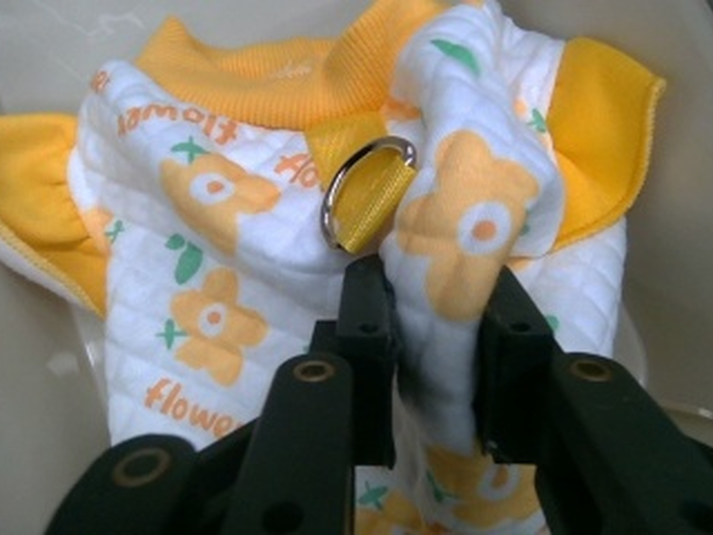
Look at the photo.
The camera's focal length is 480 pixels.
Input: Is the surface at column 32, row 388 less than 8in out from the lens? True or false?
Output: True
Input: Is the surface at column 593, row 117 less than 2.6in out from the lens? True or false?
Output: False
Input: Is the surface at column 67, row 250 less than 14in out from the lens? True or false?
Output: True
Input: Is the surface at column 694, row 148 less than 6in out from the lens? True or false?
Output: True
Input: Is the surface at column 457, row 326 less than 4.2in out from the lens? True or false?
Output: True
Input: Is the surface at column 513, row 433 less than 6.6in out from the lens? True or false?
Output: True
